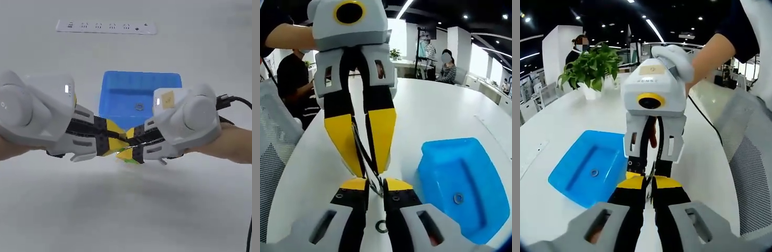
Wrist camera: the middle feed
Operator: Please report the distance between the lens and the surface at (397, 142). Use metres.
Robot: 0.22 m
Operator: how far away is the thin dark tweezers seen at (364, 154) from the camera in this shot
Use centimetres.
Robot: 7 cm
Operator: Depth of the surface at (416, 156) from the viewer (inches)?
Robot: 7 in
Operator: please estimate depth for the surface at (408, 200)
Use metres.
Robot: 0.07 m
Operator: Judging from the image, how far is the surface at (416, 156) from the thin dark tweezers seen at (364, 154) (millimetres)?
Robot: 139 mm
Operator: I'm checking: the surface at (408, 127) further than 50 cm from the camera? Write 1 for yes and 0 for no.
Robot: 0
